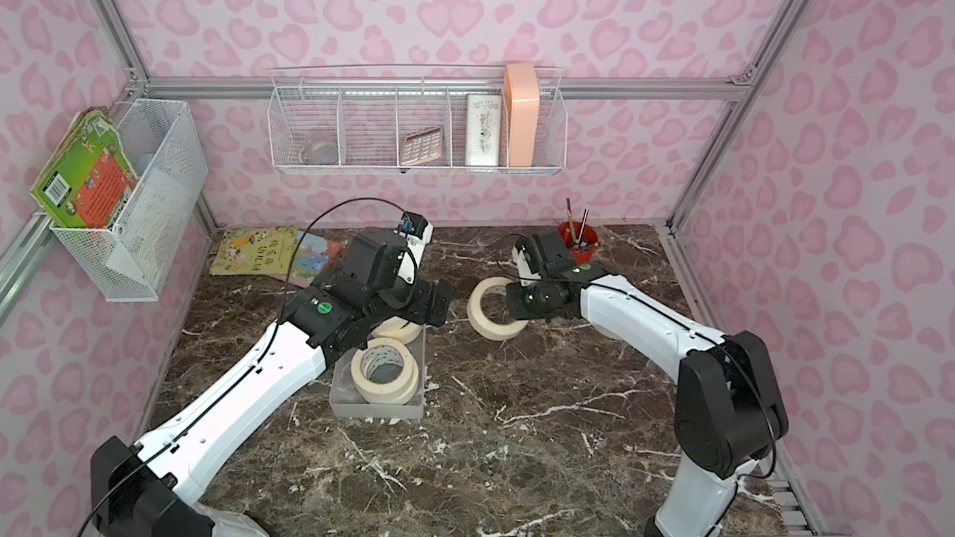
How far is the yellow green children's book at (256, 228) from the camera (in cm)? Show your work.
Real span ≈ 18.7 cm
Endpoints: (220, 230), (293, 226)
Apparent span = sqrt((293 - 220)^2 + (230 - 226)^2) = 73 px
Focal length ≈ 490 px
Depth = focal length * real span / apparent span = 490 * 18.7 / 73 = 125.5 cm
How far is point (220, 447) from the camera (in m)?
0.438
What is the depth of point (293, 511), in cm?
81.6
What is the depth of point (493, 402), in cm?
93.4
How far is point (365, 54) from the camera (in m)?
0.946
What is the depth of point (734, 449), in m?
0.487
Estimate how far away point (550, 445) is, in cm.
88.2
